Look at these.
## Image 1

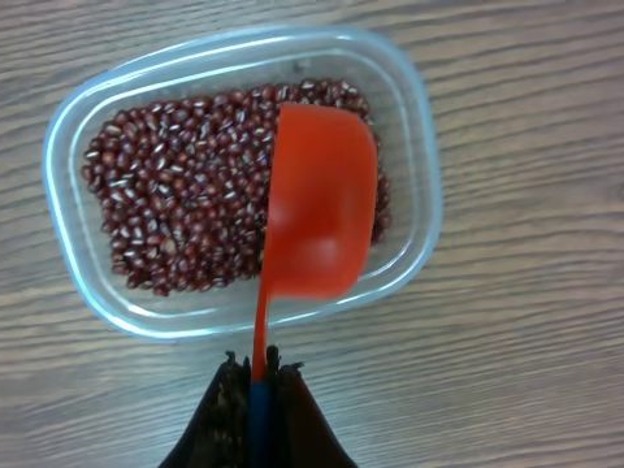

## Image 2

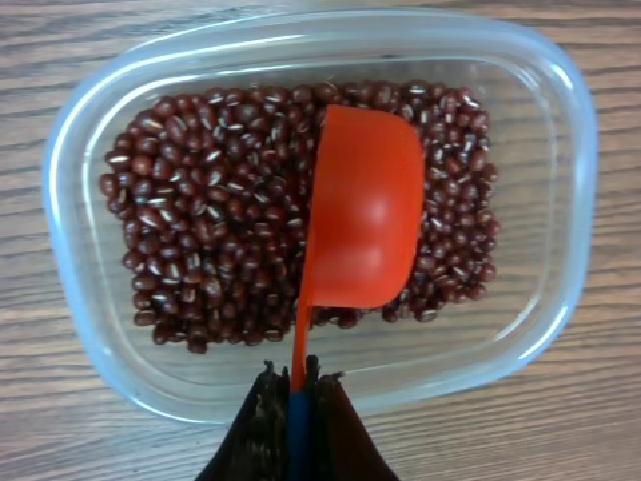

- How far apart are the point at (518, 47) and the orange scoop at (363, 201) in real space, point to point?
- 12.2 cm
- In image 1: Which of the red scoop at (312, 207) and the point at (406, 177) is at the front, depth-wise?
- The red scoop at (312, 207)
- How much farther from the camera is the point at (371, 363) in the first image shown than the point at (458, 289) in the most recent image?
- 9.8 cm
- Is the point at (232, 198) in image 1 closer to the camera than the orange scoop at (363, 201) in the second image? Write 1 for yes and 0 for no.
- 0
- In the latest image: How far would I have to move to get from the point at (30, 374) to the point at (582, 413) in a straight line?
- 30.0 cm
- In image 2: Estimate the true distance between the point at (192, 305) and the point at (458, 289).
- 10.3 cm
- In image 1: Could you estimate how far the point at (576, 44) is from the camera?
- 25.2 cm
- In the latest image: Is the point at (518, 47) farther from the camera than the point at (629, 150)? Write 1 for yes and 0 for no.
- 0
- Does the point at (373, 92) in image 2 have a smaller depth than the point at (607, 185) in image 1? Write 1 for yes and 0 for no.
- 1
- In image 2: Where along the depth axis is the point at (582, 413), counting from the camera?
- 25.8 cm
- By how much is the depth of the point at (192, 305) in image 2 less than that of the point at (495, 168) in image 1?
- 10.5 cm
